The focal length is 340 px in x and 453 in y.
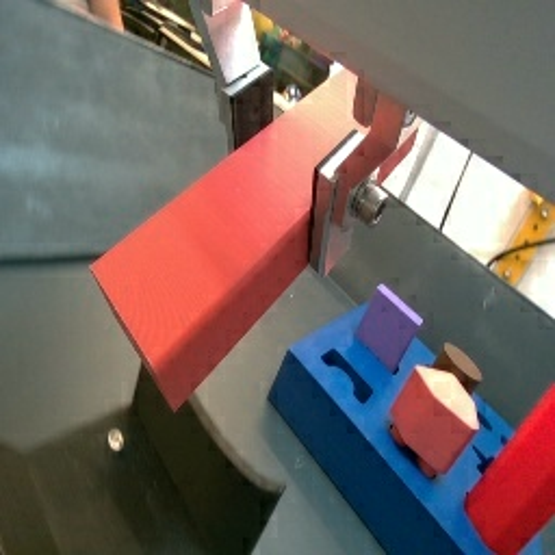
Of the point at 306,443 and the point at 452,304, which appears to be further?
the point at 452,304

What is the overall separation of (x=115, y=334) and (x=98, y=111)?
0.201 m

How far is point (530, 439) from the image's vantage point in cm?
23.8

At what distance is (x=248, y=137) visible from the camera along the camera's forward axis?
5.62 inches

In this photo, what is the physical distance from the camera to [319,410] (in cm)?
29.8

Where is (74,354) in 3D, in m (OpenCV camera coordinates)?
(-0.156, 0.046, 0.266)

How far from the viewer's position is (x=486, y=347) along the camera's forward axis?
1.600 ft

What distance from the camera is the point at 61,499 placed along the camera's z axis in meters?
0.190

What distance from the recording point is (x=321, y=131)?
138 mm

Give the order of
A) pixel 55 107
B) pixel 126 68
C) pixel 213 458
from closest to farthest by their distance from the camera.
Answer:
pixel 213 458 → pixel 55 107 → pixel 126 68

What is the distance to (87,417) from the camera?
23.7 centimetres

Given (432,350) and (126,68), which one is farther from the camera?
(432,350)

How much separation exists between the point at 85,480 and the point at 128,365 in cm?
8.9

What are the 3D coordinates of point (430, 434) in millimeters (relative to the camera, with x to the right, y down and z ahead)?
(125, 93, 264)

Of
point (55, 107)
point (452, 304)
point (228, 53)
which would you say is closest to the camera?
point (228, 53)

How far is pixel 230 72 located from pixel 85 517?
0.193 m

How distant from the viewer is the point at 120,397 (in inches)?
10.20

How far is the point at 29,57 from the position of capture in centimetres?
32.9

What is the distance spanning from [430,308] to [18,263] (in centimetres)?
53.1

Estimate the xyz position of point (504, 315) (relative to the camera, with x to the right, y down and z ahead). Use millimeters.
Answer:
(335, 41, 483)

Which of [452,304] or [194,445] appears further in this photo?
[452,304]

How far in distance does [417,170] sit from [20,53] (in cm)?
58.1

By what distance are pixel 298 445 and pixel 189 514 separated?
121 millimetres
